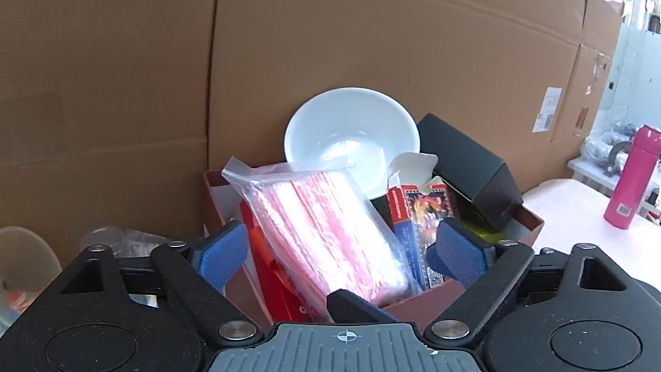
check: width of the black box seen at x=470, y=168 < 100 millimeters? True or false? True
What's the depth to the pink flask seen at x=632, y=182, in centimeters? Close to 50.3 centimeters.
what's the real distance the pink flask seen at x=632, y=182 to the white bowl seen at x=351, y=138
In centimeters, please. 55.1 centimeters or so.
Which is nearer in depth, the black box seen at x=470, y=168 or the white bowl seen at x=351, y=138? Looks like the black box.
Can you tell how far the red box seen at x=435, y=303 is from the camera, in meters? Approximately 0.241 meters.
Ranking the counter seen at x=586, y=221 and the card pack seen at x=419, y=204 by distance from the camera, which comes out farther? That's the counter.
